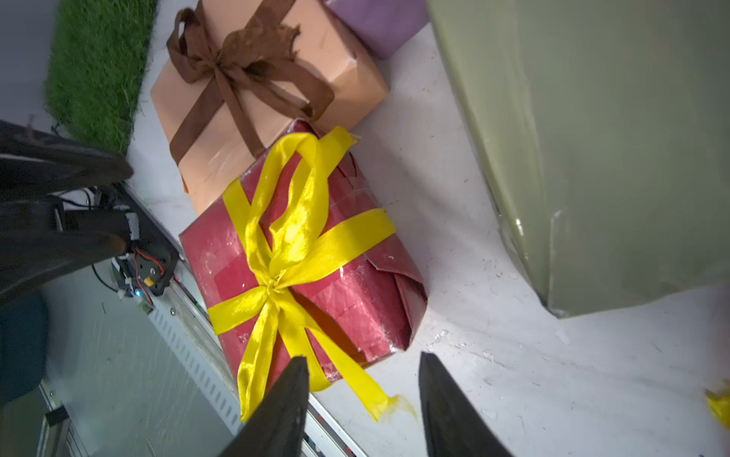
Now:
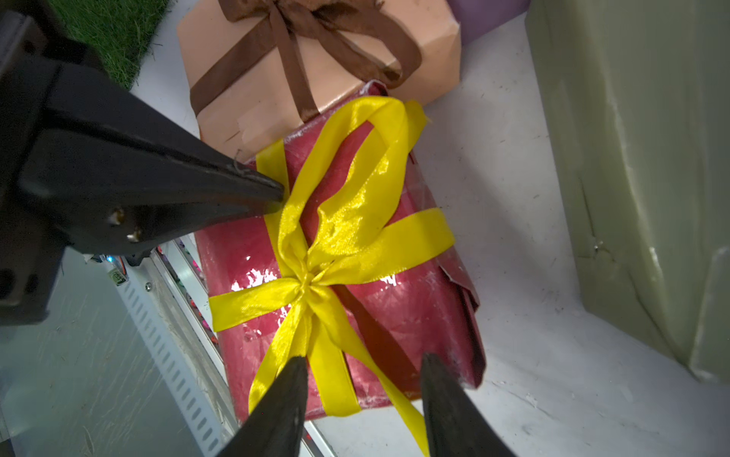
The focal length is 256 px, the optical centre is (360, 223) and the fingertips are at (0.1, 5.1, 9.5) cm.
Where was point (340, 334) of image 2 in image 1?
[302, 325]
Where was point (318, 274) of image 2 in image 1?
[277, 279]
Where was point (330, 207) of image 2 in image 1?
[278, 226]
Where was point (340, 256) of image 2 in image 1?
[291, 263]
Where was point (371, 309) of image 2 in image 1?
[321, 302]
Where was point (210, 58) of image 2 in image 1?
[180, 114]
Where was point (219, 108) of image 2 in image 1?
[193, 156]
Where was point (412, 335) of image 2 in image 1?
[353, 318]
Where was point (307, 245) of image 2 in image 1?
[268, 258]
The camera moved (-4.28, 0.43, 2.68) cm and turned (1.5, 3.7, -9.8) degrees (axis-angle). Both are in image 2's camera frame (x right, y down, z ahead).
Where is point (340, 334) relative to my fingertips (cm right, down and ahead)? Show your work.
Same point in image 1: (302, 325)
Lens distortion: small
With the camera's turn undone = (302, 325) rotated by (-1.5, -3.7, 9.8) degrees = (266, 322)
Shift in x = 266 − 340 = -74 px
Pixels from centre = 266 − 360 = -94 px
Depth = (focal length × move right − pixels from centre × move ahead) ÷ shift = (256 × (-4.28) − (-94) × 2.68) ÷ (-74) = (-1095.68 − (-251.92)) ÷ (-74) = -843.76 ÷ (-74) = 11.4 cm
Right of the camera ≈ -0.9 cm
Down from the camera ≈ 4.6 cm
From the fingertips = (right, down, depth) − fingertips = (-0.9, 4.6, 11.4) − (0.1, 5.1, 9.5) = (-1.0, -0.5, 1.9) cm
Is that point where the fingertips would close? no
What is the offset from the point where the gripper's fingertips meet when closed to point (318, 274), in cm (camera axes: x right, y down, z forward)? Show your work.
Same point in image 1: (277, 279)
Lens distortion: small
With the camera's turn undone = (277, 279) rotated by (-1.5, -3.7, 9.8) degrees = (249, 271)
Shift in x = 249 − 318 = -69 px
Pixels from centre = 249 − 360 = -111 px
Depth = (focal length × move right − pixels from centre × move ahead) ÷ shift = (256 × (-4.28) − (-111) × 2.68) ÷ (-69) = (-1095.68 − (-297.48)) ÷ (-69) = -798.2 ÷ (-69) = 11.6 cm
Right of the camera ≈ -1.9 cm
Down from the camera ≈ 2.1 cm
From the fingertips = (right, down, depth) − fingertips = (-1.9, 2.1, 11.6) − (0.1, 5.1, 9.5) = (-2.0, -3.0, 2.1) cm
Is that point where the fingertips would close? no
